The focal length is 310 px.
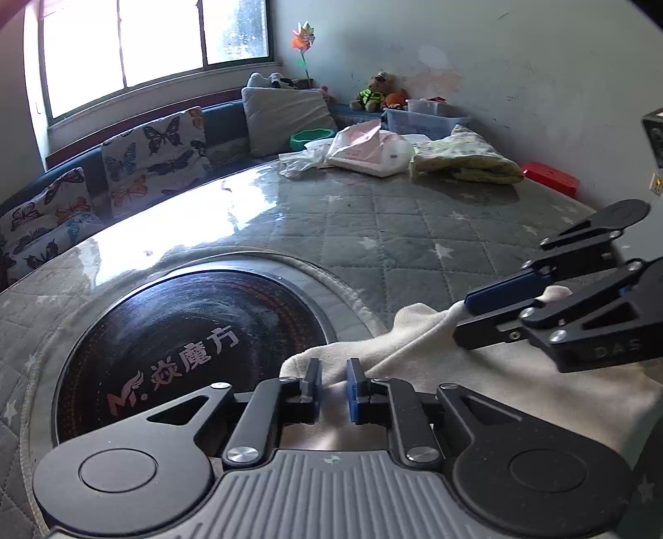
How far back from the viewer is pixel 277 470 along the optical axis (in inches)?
2.10

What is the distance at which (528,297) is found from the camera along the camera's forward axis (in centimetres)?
15.9

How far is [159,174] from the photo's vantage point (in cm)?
134.3

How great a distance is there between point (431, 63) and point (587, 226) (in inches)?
71.90

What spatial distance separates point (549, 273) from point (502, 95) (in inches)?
64.57

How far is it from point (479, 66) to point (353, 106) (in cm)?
88.8

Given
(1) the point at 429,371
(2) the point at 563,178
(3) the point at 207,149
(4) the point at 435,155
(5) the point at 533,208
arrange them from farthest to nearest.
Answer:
1. (3) the point at 207,149
2. (2) the point at 563,178
3. (4) the point at 435,155
4. (5) the point at 533,208
5. (1) the point at 429,371

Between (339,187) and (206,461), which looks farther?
(339,187)

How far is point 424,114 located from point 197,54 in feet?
6.59

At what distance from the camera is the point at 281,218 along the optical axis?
1.138 ft

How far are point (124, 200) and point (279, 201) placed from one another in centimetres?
138.0

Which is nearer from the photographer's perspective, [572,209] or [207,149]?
[572,209]

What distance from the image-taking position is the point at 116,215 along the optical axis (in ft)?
4.12

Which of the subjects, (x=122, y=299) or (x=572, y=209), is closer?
(x=122, y=299)

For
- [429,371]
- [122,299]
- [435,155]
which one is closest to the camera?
[429,371]

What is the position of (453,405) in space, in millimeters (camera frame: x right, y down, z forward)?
(35, 34, 82)

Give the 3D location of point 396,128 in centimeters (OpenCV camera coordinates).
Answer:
(34.3, -89.5, 150.1)

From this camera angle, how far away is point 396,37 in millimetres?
1408

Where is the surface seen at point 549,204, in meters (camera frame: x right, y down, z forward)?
(0.331, -0.134, 0.376)

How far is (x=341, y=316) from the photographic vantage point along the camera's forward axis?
8.92 inches

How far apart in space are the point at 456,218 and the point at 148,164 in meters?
1.58

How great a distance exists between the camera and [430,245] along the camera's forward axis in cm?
28.9

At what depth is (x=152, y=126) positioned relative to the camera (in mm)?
1254
